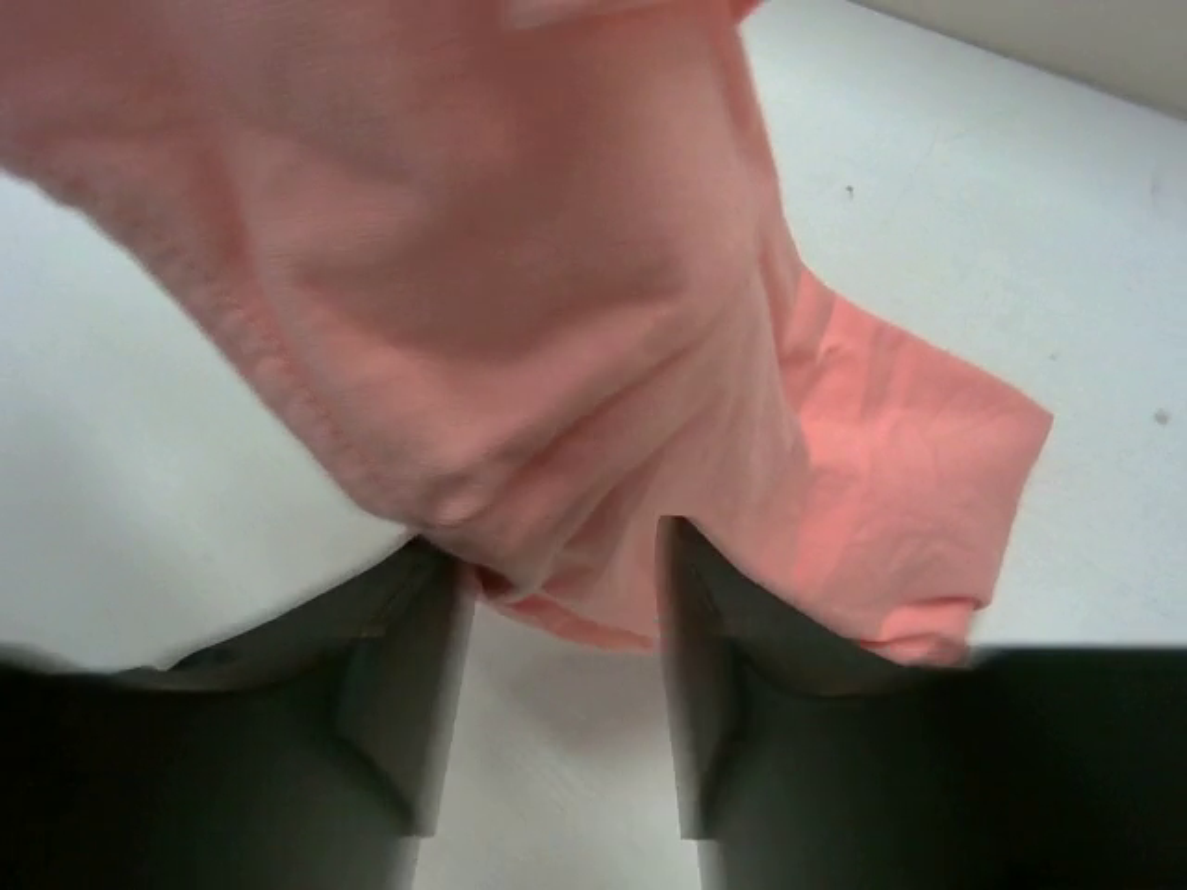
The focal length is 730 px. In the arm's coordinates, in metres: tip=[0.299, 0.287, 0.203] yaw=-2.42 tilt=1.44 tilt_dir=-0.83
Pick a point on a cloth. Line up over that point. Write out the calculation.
Cloth: at (475, 232)
Going straight down, the gripper lands at: (563, 536)
Offset right in the image ≈ -0.004 m
Offset up in the image ≈ 0.020 m
Image right, in the arm's axes = (cos(yaw), sin(yaw)) = (cos(-2.42), sin(-2.42)) = (-0.751, -0.661)
Image up, in the arm's axes = (-sin(yaw), cos(yaw)) = (0.661, -0.751)
Move = offset right · image right + offset up · image up = -0.004 · (-0.751, -0.661) + 0.020 · (0.661, -0.751) = (0.016, -0.012) m
Target = tip + move = (0.299, 0.287) + (0.016, -0.012) = (0.315, 0.275) m
Distance to move = √(0.016² + (-0.012)²) = 0.02000 m
Lined up to begin with (within 0.02 m)? 0.02000 ≥ 0.02, so no
